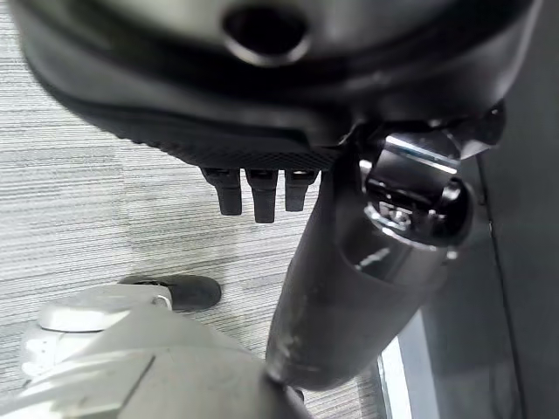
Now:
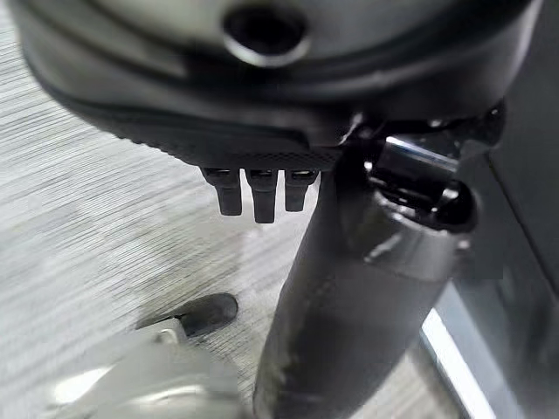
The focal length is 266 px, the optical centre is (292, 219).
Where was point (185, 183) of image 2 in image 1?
hidden
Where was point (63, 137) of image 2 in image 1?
hidden
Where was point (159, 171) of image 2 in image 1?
hidden
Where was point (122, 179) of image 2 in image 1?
hidden
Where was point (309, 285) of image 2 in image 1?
on the gripper
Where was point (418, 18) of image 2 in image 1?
on the gripper
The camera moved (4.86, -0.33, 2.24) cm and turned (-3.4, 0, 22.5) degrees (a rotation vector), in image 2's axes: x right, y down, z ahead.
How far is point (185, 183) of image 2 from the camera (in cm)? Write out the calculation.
Same point in image 1: hidden, so can't triangulate
Depth by eye ≈ 57.7 cm
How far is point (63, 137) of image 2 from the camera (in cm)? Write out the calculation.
Same point in image 1: hidden, so can't triangulate
Depth by eye ≈ 53.4 cm
